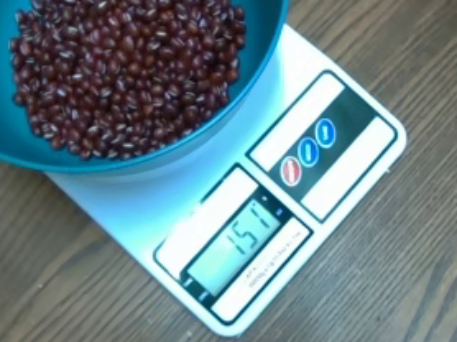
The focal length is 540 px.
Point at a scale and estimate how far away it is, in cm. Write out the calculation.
Position in the image: (224, 217)
Endpoints: (138, 262), (329, 60)
Size in the image = √((329 − 138)² + (262 − 60)²) = 278 px
Real size ≈ 15.1 cm
Depth = focal length × real size ÷ size in the image = 540 × 15.1 ÷ 278 = 29.3 cm
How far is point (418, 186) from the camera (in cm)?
30.3
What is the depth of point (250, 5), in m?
0.27
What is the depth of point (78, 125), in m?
0.26
